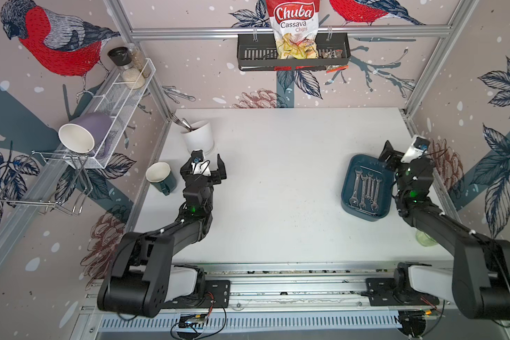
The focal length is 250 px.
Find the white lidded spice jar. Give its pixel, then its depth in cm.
(133, 78), 84.3 cm
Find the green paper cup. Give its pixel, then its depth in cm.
(159, 173), 93.4 cm
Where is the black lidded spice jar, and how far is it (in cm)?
(121, 55), 79.8 cm
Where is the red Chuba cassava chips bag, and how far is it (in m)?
(294, 13), 0.815 m
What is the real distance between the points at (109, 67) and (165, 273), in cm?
74.3
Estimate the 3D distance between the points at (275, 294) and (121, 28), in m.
1.038
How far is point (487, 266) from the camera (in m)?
0.466
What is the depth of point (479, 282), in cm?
42.0
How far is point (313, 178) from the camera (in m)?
0.990
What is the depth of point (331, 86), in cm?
120.0
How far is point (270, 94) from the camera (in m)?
1.225
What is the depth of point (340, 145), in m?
1.114
